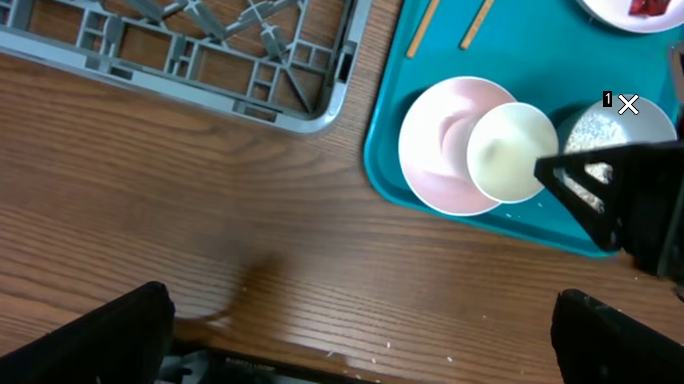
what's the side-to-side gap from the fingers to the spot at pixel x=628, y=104 right 25cm
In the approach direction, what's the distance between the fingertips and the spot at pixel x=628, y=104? 29cm
